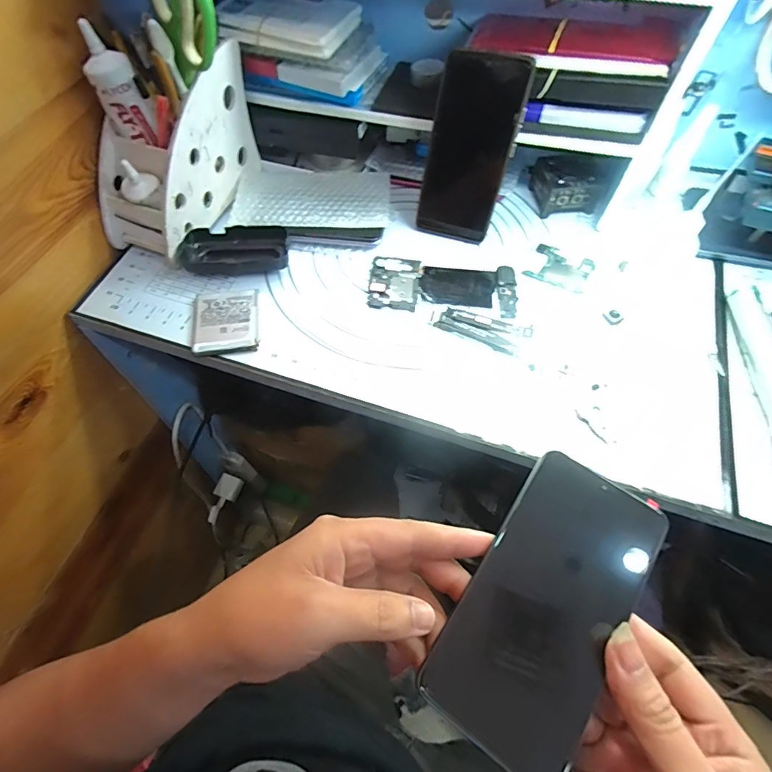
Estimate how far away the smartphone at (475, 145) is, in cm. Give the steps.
Edge pixels: (495, 52), (451, 238)
True size parallel to the image plane ~ 18.2 cm
Size in pixels = sqrt((495 - 451)**2 + (238 - 52)**2) = 191 px
Focal length ~ 450 px
Distance from the camera = focal length * true size / size in pixels = 450 * 18.2 / 191 = 42.9 cm
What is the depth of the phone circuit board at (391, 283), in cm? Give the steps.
Edge pixels: (368, 283), (419, 283)
True size parallel to the image plane ~ 5.2 cm
Size in pixels = 419 - 368 = 51 px
Distance from the camera = focal length * true size / size in pixels = 450 * 5.2 / 51 = 45.9 cm
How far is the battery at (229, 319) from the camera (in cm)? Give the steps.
Edge pixels: (192, 322), (258, 322)
True size parallel to the image plane ~ 6.4 cm
Size in pixels = 258 - 192 = 66 px
Distance from the camera = focal length * true size / size in pixels = 450 * 6.4 / 66 = 43.6 cm
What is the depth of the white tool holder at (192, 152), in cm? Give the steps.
Edge pixels: (236, 42), (112, 246)
True size parallel to the image plane ~ 24.7 cm
Size in pixels = sqrt((236 - 112)**2 + (246 - 42)**2) = 239 px
Distance from the camera = focal length * true size / size in pixels = 450 * 24.7 / 239 = 46.5 cm
